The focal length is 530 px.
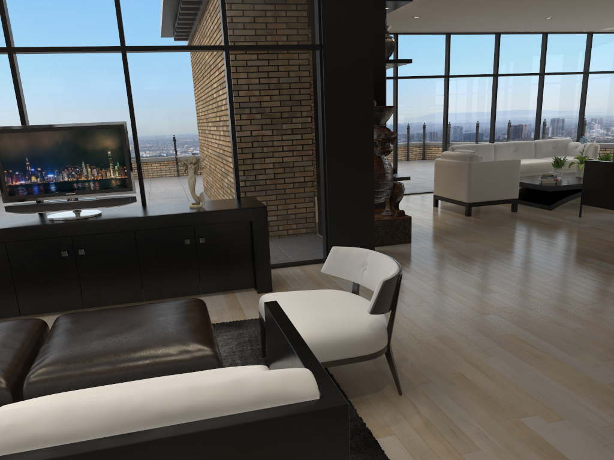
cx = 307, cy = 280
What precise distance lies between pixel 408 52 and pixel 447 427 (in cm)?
814

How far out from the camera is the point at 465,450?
7.51ft

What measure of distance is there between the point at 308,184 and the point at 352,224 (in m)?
0.59

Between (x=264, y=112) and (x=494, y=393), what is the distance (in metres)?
3.31

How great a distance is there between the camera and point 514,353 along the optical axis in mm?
3185

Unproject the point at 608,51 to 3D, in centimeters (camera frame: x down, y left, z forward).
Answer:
(-438, -576, 1011)

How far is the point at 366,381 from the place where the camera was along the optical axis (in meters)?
2.93

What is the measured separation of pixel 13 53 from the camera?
4202 mm

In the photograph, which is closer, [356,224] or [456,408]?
[456,408]

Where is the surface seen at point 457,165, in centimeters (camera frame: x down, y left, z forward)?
(-164, -213, 752)

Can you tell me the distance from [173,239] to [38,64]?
1801mm

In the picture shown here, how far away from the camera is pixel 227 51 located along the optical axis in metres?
4.60

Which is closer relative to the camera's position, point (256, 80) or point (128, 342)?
point (128, 342)

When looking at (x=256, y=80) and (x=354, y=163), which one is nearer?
(x=256, y=80)

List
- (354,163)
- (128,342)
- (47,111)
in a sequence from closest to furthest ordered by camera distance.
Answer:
(128,342) < (47,111) < (354,163)

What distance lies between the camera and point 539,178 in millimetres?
7841

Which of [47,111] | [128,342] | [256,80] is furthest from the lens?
[256,80]

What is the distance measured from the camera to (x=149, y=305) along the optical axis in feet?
9.35

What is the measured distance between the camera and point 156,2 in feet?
14.4

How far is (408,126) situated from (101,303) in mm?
6890

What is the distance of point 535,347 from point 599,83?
921 centimetres

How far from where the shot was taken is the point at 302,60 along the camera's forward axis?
4.83 meters

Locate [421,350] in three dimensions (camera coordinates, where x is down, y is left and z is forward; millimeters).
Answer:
(431, -712, 3283)
